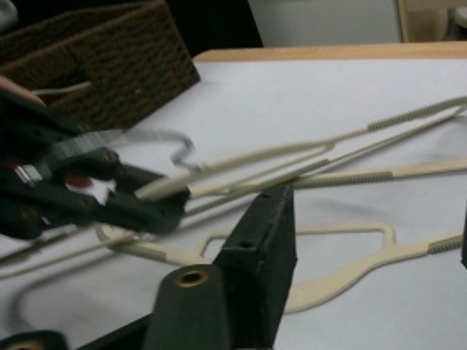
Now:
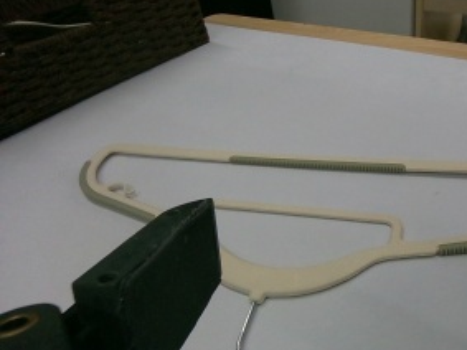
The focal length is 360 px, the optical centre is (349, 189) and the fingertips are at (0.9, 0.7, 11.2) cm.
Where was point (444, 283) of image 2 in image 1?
[437, 279]
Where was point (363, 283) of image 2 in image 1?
[362, 289]
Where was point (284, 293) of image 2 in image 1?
[291, 309]
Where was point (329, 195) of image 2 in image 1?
[324, 211]
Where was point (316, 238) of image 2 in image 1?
[315, 253]
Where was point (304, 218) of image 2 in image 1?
[302, 236]
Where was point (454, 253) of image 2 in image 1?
[444, 249]
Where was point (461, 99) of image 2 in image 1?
[441, 99]
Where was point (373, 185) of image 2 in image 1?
[364, 195]
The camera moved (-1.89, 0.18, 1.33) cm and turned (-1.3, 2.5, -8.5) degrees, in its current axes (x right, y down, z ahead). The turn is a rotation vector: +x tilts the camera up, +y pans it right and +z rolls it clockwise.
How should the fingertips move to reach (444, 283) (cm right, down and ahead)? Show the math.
Match in image 1: (437, 279)
Lens distortion: small
Without the rotation = (437, 279) rotated by (1.3, -2.5, 8.5) degrees = (407, 280)
Shift in x = 407 − 444 = -37 px
Pixels from centre = 407 − 349 = 58 px
Depth = (focal length × move right − pixels from centre × move ahead) ÷ shift = (360 × (-1.89) − 58 × 1.33) ÷ (-37) = (-680.4 − 77.14) ÷ (-37) = -757.54 ÷ (-37) = 20.5 cm
Right of the camera = (x − centre x) × depth ÷ focal length = (444 − 349) × 20.5 ÷ 360 = 5.4 cm
Down from the camera = (y − centre y) × depth ÷ focal length = (283 − 189) × 20.5 ÷ 360 = 5.4 cm
From the fingertips = (right, down, depth) − fingertips = (5.4, 5.4, 20.5) − (0.9, 0.7, 11.2) = (4.5, 4.7, 9.3) cm
Would the fingertips close on that exact spot? no
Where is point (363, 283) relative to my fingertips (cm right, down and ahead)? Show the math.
Match in image 1: (362, 289)
Lens distortion: small
Without the rotation = (362, 289) rotated by (1.3, -2.5, 8.5) degrees = (332, 280)
Shift in x = 332 − 363 = -31 px
Pixels from centre = 332 − 349 = -17 px
Depth = (focal length × move right − pixels from centre × move ahead) ÷ shift = (360 × (-1.89) − (-17) × 1.33) ÷ (-31) = (-680.4 − (-22.61)) ÷ (-31) = -657.79 ÷ (-31) = 21.2 cm
Right of the camera = (x − centre x) × depth ÷ focal length = (363 − 349) × 21.2 ÷ 360 = 0.8 cm
Down from the camera = (y − centre y) × depth ÷ focal length = (283 − 189) × 21.2 ÷ 360 = 5.5 cm
From the fingertips = (right, down, depth) − fingertips = (0.8, 5.5, 21.2) − (0.9, 0.7, 11.2) = (-0.1, 4.8, 10.0) cm
Would the fingertips close on that exact spot? no
